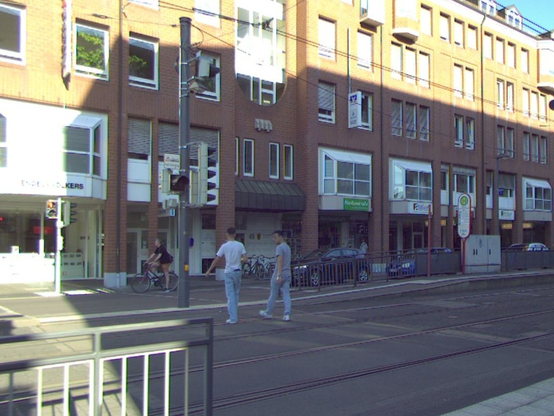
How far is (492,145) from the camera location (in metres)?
36.2

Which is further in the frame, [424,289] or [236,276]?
[424,289]

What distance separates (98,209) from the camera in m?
24.0

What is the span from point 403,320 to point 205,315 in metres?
3.86

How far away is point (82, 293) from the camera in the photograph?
58.1ft

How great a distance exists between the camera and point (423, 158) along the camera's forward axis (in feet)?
106

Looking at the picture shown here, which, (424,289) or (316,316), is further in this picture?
(424,289)

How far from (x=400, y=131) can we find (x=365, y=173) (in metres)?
4.35

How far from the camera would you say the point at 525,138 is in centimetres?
3923

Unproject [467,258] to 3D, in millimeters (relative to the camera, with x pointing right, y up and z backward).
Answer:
(7017, -1787, -18646)

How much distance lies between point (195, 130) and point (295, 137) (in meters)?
5.97

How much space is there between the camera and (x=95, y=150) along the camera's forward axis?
20607 mm

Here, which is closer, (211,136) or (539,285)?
(539,285)

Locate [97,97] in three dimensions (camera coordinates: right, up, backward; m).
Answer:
(-6.85, 4.07, -20.97)

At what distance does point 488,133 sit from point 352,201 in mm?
14857

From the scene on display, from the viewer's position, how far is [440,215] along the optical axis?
37.5 m

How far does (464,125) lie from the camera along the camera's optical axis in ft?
116

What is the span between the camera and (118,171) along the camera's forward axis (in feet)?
69.8

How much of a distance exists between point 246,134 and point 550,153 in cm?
2804

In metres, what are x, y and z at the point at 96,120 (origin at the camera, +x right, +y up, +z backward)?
(-6.83, 3.19, -20.86)

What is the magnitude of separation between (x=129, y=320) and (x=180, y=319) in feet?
3.04

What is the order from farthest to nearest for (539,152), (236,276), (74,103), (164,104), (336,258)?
(539,152), (164,104), (74,103), (336,258), (236,276)

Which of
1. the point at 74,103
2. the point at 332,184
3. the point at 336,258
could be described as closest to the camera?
the point at 336,258
